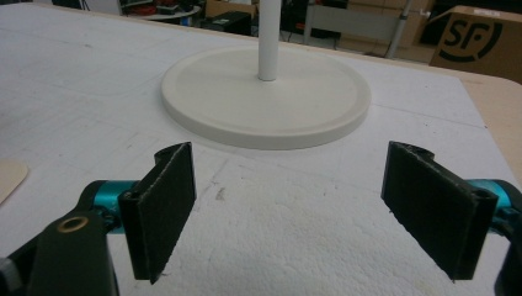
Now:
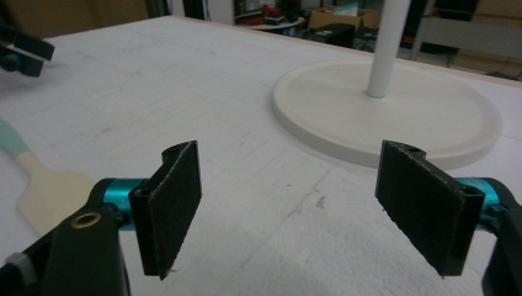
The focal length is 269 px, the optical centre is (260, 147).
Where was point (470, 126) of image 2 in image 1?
[348, 99]
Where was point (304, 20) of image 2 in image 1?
[200, 9]
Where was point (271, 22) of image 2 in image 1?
[165, 12]
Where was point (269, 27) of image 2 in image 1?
[162, 17]
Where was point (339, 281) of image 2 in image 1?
[243, 272]
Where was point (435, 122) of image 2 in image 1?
[319, 99]
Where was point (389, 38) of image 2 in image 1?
[269, 21]
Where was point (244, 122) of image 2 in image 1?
[131, 122]
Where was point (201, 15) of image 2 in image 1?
[76, 3]
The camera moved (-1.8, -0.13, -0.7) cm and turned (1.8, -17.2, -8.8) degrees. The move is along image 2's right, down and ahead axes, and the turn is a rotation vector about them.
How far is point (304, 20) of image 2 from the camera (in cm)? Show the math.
In image 1: (200, 9)
Lens distortion: small
Without the rotation = (200, 9) rotated by (-1.8, 17.2, 8.8) degrees = (302, 20)
Shift in x = 302 - 304 = -2 px, too small to triangulate
Depth by eye ~ 273.2 cm
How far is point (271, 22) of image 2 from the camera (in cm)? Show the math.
In image 1: (165, 12)
Lens distortion: small
Without the rotation = (165, 12) rotated by (-1.8, 17.2, 8.8) degrees = (269, 22)
Shift in x = 269 - 271 = -2 px, too small to triangulate
Depth by eye ~ 264.5 cm
